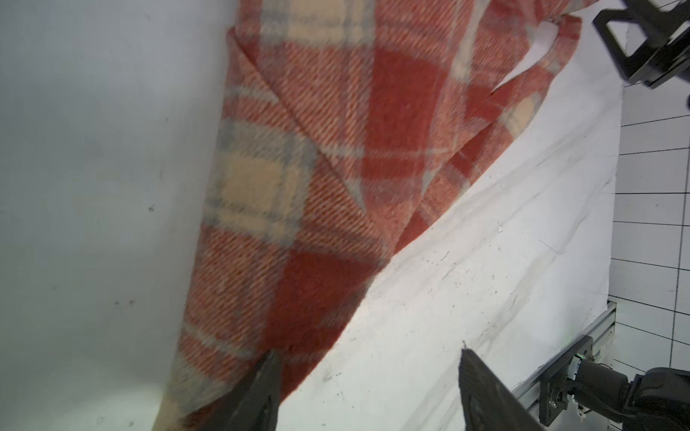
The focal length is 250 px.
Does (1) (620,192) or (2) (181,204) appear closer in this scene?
(2) (181,204)

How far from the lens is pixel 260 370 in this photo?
0.083 metres

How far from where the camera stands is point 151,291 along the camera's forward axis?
0.114 m

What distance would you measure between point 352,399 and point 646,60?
1.470 ft

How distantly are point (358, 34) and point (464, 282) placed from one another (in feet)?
0.710

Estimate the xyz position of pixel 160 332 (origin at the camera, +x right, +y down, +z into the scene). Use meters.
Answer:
(-0.080, 0.048, 0.117)

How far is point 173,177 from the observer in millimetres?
114

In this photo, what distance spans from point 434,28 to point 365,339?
173 millimetres

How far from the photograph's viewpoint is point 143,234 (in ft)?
0.365

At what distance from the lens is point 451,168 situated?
188 millimetres

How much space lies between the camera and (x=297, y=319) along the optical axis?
109 mm

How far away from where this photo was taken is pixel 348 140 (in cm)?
10.4

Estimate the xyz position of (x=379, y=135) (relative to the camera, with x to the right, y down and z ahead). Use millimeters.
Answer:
(15, -32, 109)

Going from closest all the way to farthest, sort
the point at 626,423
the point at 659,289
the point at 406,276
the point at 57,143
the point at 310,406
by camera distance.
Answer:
the point at 57,143 < the point at 310,406 < the point at 406,276 < the point at 626,423 < the point at 659,289

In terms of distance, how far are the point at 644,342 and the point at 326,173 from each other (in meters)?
0.818

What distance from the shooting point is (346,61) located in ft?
0.324

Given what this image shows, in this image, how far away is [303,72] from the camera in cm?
9.8

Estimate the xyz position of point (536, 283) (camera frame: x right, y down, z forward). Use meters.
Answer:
(0.258, 0.085, 0.327)

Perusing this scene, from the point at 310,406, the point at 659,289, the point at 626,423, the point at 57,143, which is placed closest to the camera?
the point at 57,143

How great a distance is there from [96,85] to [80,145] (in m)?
0.021

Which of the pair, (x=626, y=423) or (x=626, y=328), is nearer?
(x=626, y=423)

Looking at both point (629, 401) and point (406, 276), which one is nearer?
point (406, 276)

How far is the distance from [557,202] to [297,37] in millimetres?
410
